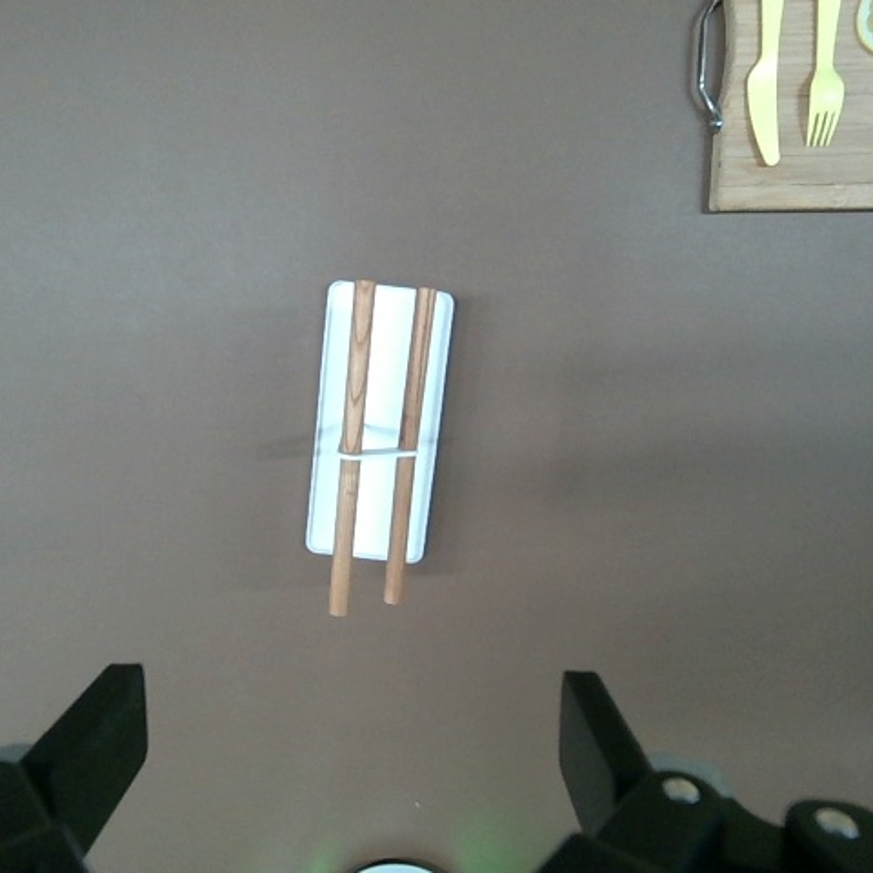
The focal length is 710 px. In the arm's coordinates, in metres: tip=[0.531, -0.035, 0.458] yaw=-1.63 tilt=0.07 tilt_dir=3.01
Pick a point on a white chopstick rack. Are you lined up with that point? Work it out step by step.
White chopstick rack: pixel (381, 413)
Spot straight below the gripper: (386, 456)
Error right in the image ≈ -0.004 m
Error up in the image ≈ 0.024 m
Image right, in the arm's axes = (cos(yaw), sin(yaw)) = (cos(-1.63), sin(-1.63)) = (-0.059, -0.998)
Image up, in the arm's axes = (-sin(yaw), cos(yaw)) = (0.998, -0.059)
Move = error right · image right + error up · image up = -0.004 · (-0.059, -0.998) + 0.024 · (0.998, -0.059) = (0.024, 0.003) m
Target = tip + move = (0.531, -0.035) + (0.024, 0.003) = (0.555, -0.032) m
Length of the move = √(0.024² + 0.003²) = 0.024 m
Lined up (within 0.02 m)? 0.024 ≥ 0.02, so no
